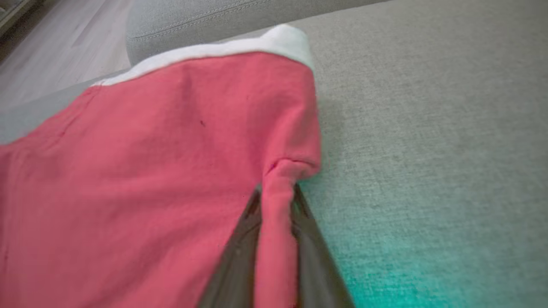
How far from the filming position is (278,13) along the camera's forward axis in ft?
1.04

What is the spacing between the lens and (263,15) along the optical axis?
31.9cm

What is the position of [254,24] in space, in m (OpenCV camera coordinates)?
(-0.030, -0.229, 0.325)

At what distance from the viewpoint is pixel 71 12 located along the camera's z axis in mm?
1537

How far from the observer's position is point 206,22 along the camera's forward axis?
1.058 feet

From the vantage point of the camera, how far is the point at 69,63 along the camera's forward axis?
1114 mm

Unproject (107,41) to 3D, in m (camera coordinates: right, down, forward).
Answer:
(-0.921, -0.717, 1.120)

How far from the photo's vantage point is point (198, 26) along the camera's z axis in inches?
12.79

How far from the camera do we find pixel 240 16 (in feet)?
1.05

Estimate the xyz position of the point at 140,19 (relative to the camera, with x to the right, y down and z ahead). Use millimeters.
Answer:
(-221, -250, 337)

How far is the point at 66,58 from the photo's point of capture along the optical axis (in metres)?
1.16

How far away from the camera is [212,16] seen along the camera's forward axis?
319mm
